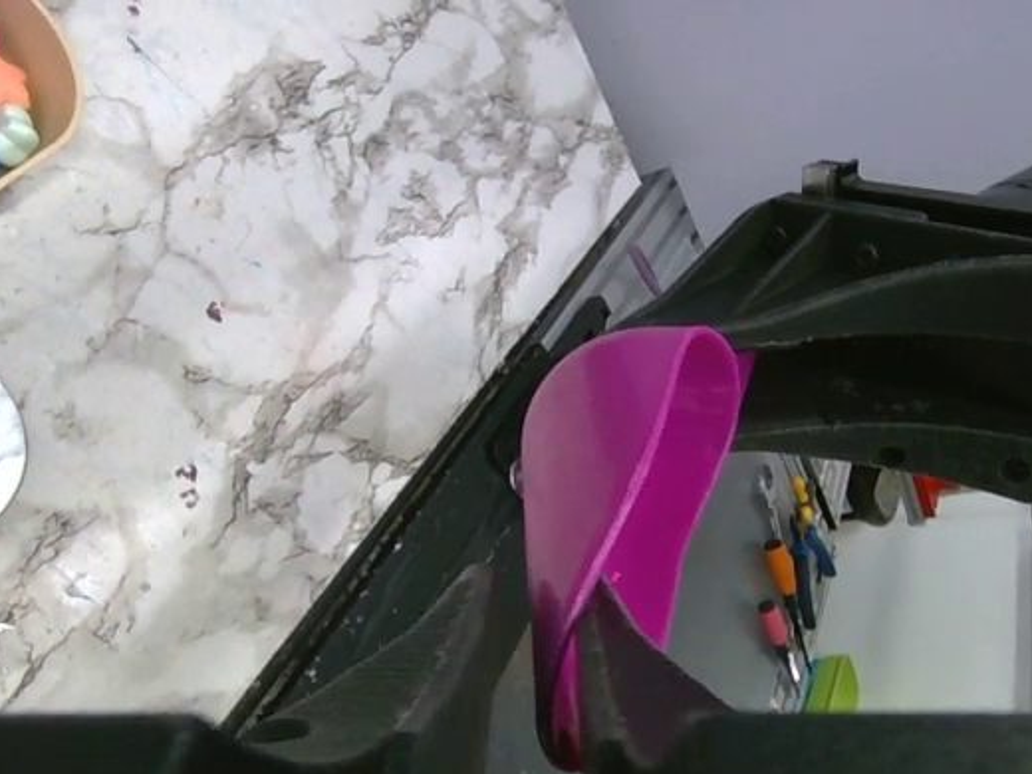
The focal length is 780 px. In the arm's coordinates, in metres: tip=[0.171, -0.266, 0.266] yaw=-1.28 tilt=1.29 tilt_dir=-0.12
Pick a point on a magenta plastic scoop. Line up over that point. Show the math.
Magenta plastic scoop: pixel (632, 421)
Going straight down, the gripper lands at: (19, 613)
Error right in the image ≈ 0.012 m
Error up in the image ≈ 0.033 m
Image right, in the arm's axes = (cos(yaw), sin(yaw)) = (cos(-1.28), sin(-1.28)) = (0.287, -0.958)
Image up, in the arm's axes = (-sin(yaw), cos(yaw)) = (0.958, 0.287)
Move = error right × image right + error up × image up = 0.012 × (0.287, -0.958) + 0.033 × (0.958, 0.287) = (0.035, -0.002) m
Target = tip + move = (0.171, -0.266) + (0.035, -0.002) = (0.206, -0.268) m
Distance to move = √(0.035² + (-0.002)²) = 0.035 m
Lined up to begin with (within 0.02 m)? 0.035 ≥ 0.02, so no
